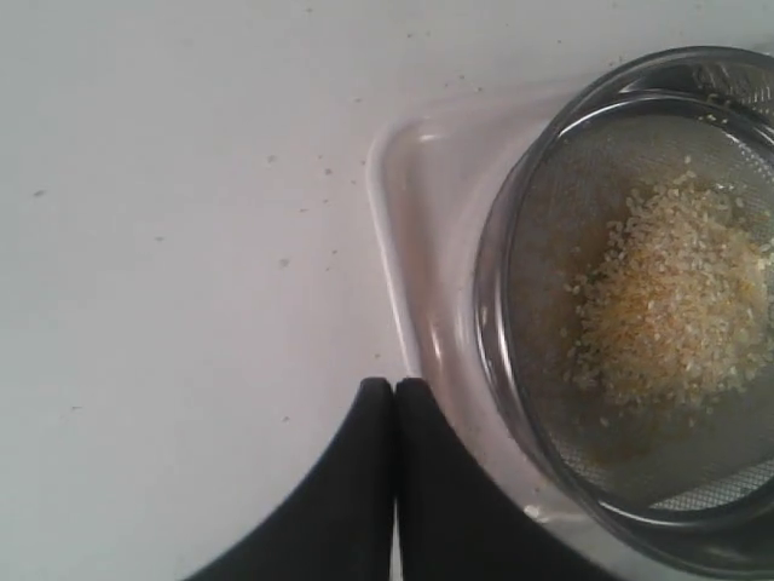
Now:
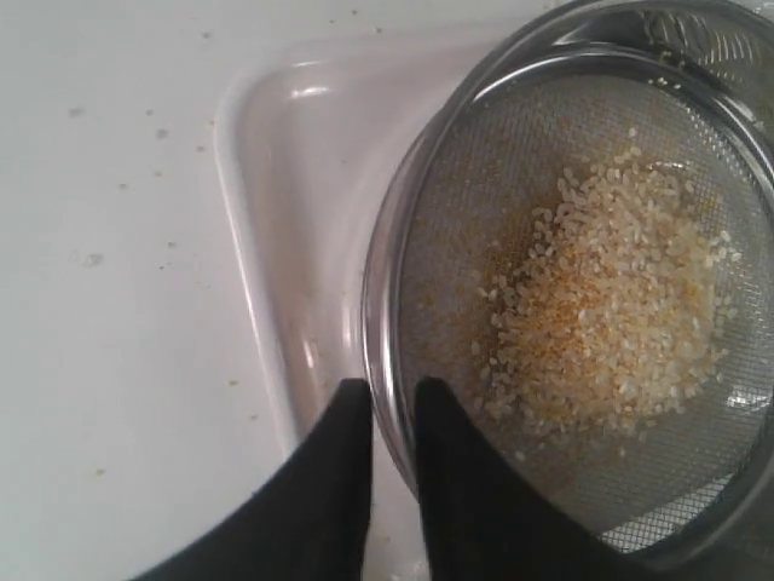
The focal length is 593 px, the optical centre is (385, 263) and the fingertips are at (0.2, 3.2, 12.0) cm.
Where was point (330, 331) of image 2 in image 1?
[449, 317]
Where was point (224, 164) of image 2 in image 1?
[373, 192]
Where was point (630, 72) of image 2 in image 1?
[682, 111]
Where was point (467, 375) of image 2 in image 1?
[557, 354]
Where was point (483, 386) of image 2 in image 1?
[570, 363]
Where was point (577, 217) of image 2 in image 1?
[643, 227]
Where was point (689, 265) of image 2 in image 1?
[742, 266]
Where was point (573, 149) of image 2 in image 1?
[639, 174]
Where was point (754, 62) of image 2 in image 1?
out of view
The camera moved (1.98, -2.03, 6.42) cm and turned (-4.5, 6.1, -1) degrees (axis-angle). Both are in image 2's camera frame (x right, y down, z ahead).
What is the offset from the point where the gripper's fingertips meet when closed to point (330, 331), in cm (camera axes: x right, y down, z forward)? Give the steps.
Match in image 1: (449, 317)
Lens distortion: small
Corrected for the turn = (449, 317) rotated by (4.5, -6.1, 1) degrees = (385, 271)
Disparity in y = 271 - 331 = -60 px
Pixels from centre = 271 - 263 = 8 px
Depth = (focal length × move down - pixels from centre × move ahead) / disparity = (593 × (-2.03) - 8 × 6.42) / (-60) = (-1203.79 - 51.36) / (-60) = -1255.15 / (-60) = 20.9 cm
Right of the camera = (x - centre x) × depth / focal length = (330 - 385) × 20.9 / 593 = -1.9 cm
Down from the camera = (y - centre y) × depth / focal length = (331 - 263) × 20.9 / 593 = 2.4 cm
Offset = (right, down, depth) - fingertips = (-1.9, 2.4, 20.9) - (0.2, 3.2, 12.0) = (-2.1, -0.8, 8.9) cm
Would the fingertips close on that exact spot? no
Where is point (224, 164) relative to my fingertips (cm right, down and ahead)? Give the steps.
Match in image 1: (373, 192)
Lens distortion: small
Corrected for the turn = (373, 192) rotated by (4.5, -6.1, 1) degrees = (311, 143)
Disparity in x = 311 - 224 = 87 px
Pixels from centre = 311 - 385 = -74 px
Depth = (focal length × move right - pixels from centre × move ahead) / disparity = (593 × 1.98 - (-74) × 6.42) / 87 = (1174.14 - (-475.08)) / 87 = 1649.22 / 87 = 19.0 cm
Right of the camera = (x - centre x) × depth / focal length = (224 - 385) × 19.0 / 593 = -5.2 cm
Down from the camera = (y - centre y) × depth / focal length = (164 - 263) × 19.0 / 593 = -3.2 cm
Offset = (right, down, depth) - fingertips = (-5.2, -3.2, 19.0) - (0.2, 3.2, 12.0) = (-5.4, -6.4, 7.0) cm
Would the fingertips close on that exact spot? no
